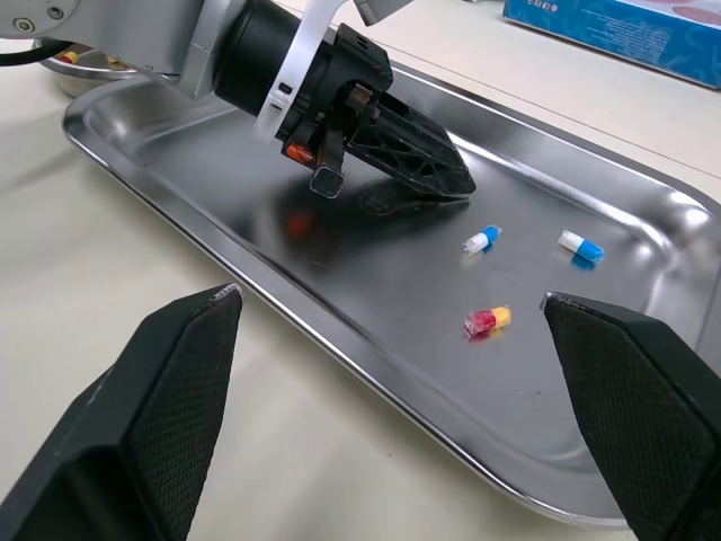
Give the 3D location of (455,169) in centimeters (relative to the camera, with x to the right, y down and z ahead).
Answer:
(5.0, -5.4, 22.4)

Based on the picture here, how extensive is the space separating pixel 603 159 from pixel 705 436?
225mm

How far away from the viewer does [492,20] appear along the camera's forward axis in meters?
0.498

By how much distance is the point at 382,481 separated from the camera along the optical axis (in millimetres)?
127

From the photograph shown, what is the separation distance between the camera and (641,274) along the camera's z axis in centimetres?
20.9

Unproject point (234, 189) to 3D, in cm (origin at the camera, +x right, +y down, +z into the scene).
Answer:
(-6.2, -4.3, 22.2)

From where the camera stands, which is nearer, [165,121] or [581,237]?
[581,237]

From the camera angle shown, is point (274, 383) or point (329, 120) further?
point (329, 120)

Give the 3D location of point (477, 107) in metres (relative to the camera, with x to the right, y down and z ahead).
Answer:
(0.076, -0.107, 0.278)

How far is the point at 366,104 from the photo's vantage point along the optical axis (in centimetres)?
20.0

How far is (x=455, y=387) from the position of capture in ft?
0.500

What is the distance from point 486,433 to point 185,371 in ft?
0.279

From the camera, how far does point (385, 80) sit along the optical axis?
0.200 meters

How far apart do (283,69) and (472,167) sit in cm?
12.9

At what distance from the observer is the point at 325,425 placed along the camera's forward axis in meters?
0.138

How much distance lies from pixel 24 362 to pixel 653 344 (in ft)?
0.576

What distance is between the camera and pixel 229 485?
12.3 centimetres

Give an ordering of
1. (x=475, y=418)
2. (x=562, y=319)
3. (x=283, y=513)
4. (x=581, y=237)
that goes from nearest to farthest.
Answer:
(x=562, y=319)
(x=283, y=513)
(x=475, y=418)
(x=581, y=237)

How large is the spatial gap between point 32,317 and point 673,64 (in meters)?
0.541

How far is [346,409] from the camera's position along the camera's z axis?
142 mm

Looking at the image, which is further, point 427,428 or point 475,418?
point 475,418

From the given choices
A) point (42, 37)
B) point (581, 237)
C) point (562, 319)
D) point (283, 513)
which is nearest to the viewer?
point (562, 319)

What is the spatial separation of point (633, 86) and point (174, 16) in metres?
0.400
